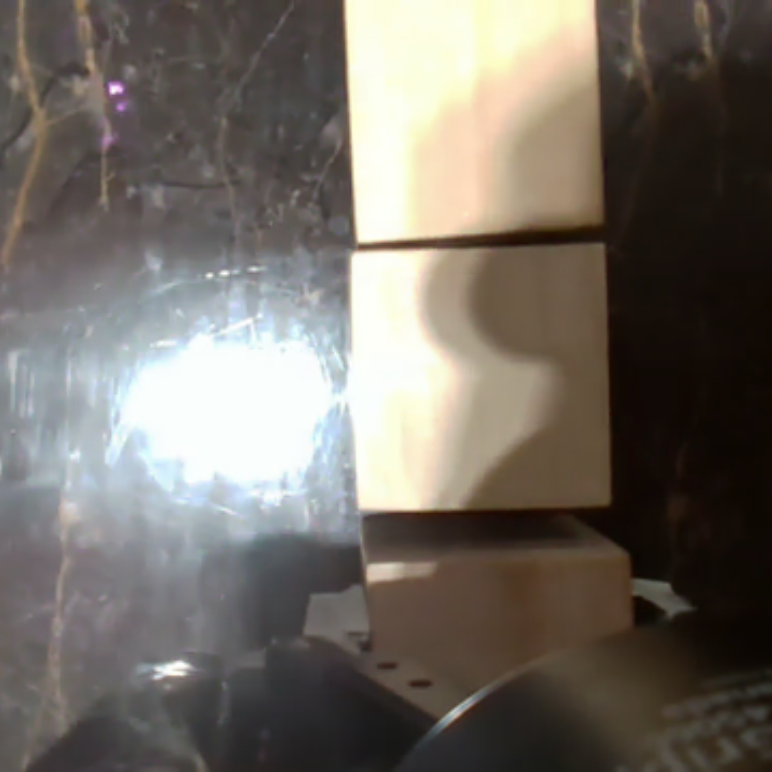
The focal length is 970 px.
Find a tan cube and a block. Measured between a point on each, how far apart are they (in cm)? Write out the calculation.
Tan cube: at (498, 590), depth ~ 17.5 cm
Block: at (479, 384), depth ~ 18.6 cm
Offset across the image ~ 3.7 cm
Depth offset = 18.6 - 17.5 = 1.1 cm
Total distance = sqrt(offset across the image**2 + depth offset**2) = sqrt(3.7**2 + 1.1**2) = 3.9 cm
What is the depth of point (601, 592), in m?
0.175
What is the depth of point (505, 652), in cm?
17.6
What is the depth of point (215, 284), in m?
0.236
